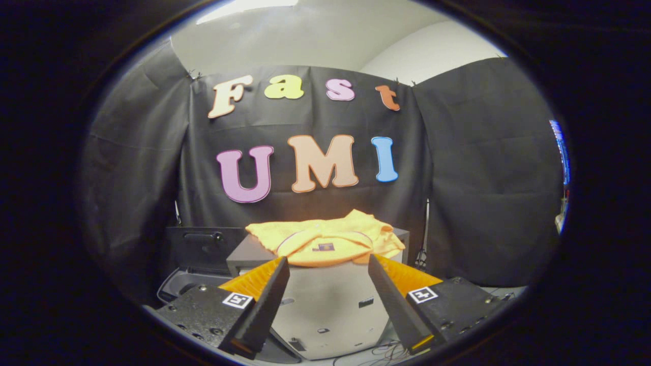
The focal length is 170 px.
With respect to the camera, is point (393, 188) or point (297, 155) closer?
point (297, 155)

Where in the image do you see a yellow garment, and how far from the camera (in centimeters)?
(325,236), 31.9 centimeters

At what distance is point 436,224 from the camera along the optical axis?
956mm

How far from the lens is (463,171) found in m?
0.76

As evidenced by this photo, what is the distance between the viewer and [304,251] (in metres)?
0.26

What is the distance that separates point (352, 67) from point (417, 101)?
4.634 feet

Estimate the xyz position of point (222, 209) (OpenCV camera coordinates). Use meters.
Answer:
(-0.537, 0.113, 0.699)

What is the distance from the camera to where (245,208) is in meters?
0.73

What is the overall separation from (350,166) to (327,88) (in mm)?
568

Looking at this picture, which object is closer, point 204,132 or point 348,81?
point 204,132

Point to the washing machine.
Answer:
(193,274)

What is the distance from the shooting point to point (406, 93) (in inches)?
37.37

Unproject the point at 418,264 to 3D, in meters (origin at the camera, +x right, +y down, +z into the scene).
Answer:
(0.687, 0.669, 1.045)

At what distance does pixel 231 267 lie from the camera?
224mm

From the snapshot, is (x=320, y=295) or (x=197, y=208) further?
(x=197, y=208)

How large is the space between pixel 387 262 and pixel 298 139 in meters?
0.73

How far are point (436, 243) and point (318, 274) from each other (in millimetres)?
1058

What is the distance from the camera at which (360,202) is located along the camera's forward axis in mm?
839

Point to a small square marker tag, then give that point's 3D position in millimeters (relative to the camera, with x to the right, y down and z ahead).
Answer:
(237, 300), at (-49, 68, 59)

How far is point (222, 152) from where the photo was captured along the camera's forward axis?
0.68 metres
